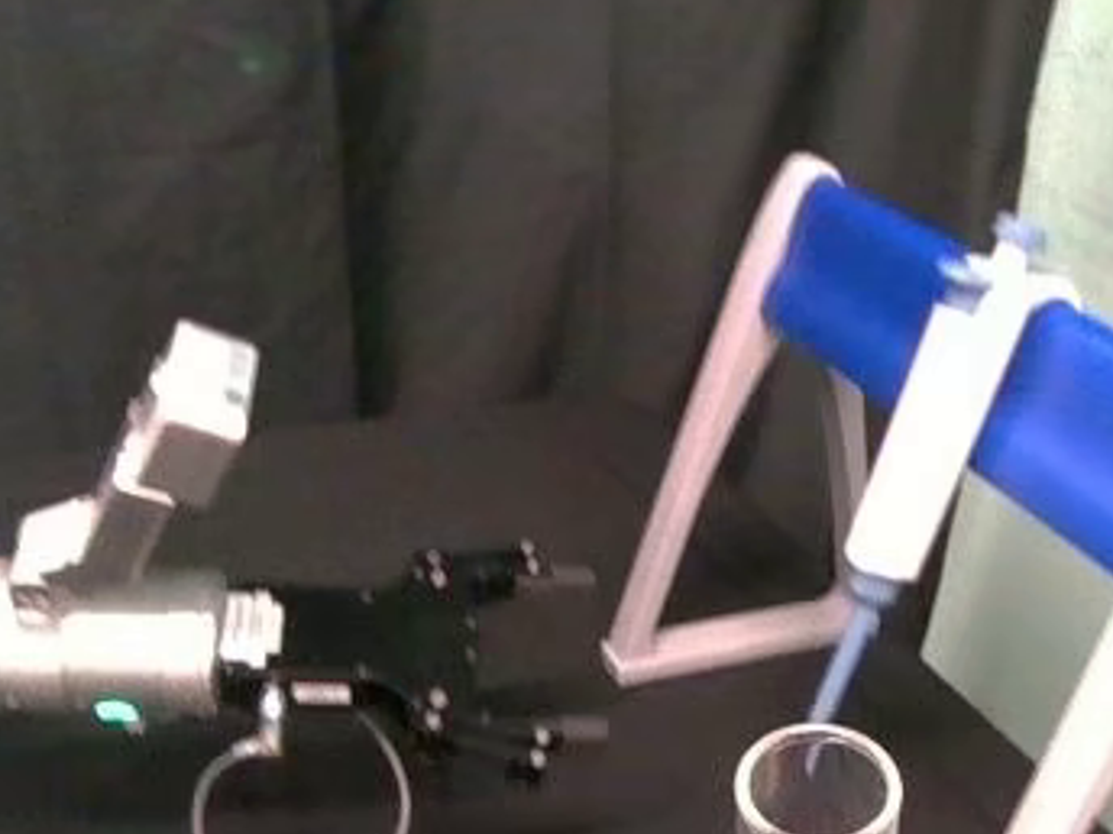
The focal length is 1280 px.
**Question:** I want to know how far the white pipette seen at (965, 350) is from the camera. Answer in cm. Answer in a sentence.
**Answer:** I'd estimate 45.0 centimetres.

